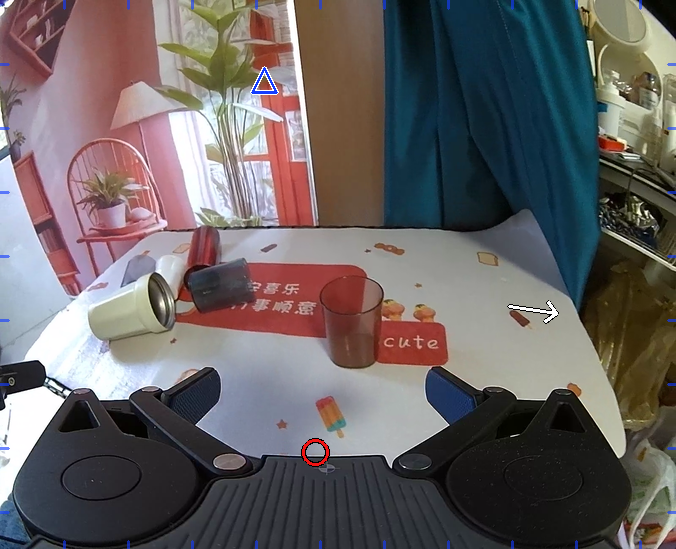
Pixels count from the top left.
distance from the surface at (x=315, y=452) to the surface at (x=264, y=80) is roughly 83 cm
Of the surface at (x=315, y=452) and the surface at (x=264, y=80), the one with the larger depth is the surface at (x=264, y=80).
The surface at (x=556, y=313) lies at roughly 39 cm from the camera.
